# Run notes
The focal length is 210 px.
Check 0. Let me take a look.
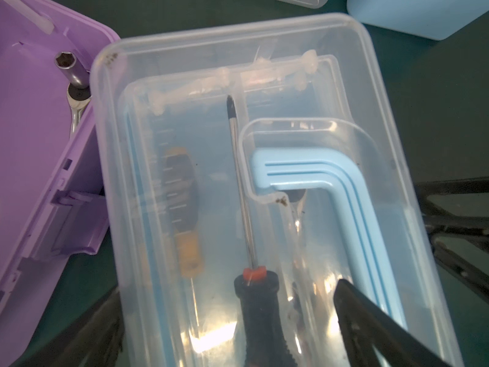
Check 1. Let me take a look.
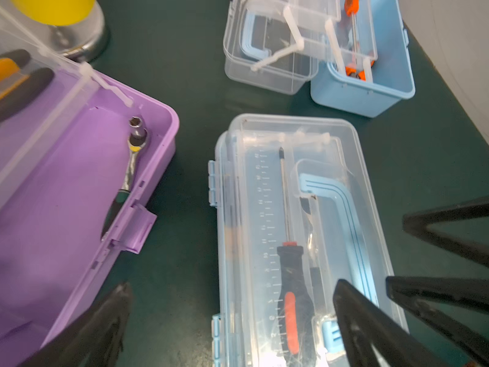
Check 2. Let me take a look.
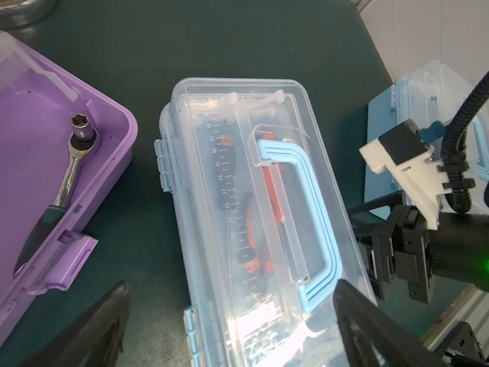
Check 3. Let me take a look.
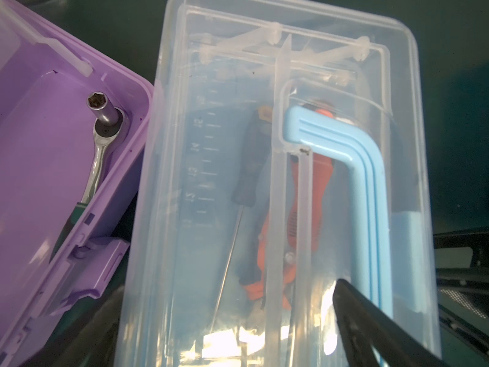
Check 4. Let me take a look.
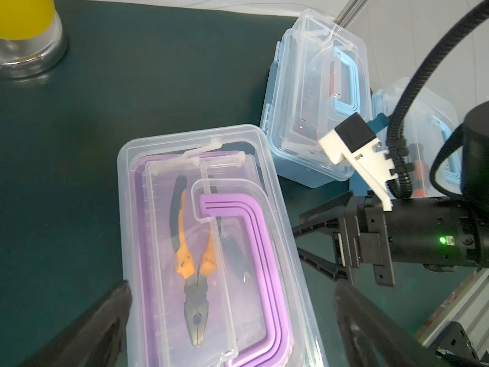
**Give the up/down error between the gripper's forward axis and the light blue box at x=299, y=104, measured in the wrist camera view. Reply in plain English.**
In gripper coordinates, the vertical delta from the gripper's pointing axis to the light blue box at x=299, y=104 is 44 mm up.

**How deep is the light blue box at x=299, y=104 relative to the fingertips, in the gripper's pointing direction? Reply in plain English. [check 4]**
The fingertips would draw even with the light blue box at x=299, y=104 after a forward move of 242 mm.

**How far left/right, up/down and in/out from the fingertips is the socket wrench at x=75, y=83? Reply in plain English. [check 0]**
Relative to the jaws and in their own frame, the socket wrench at x=75, y=83 is 142 mm left, 78 mm up and 138 mm forward.

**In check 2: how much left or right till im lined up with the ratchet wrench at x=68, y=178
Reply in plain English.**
The TCP must translate sideways to align with the ratchet wrench at x=68, y=178, by 177 mm left.

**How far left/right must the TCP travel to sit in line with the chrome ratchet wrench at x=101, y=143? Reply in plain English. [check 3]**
The arm's lateral step to align the jaws with the chrome ratchet wrench at x=101, y=143 is 124 mm left.

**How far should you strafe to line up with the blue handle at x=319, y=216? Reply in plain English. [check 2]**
Lining my fingers up with the blue handle at x=319, y=216 takes a sideways move of 83 mm right.

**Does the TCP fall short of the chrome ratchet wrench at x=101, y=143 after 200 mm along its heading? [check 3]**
Nope.

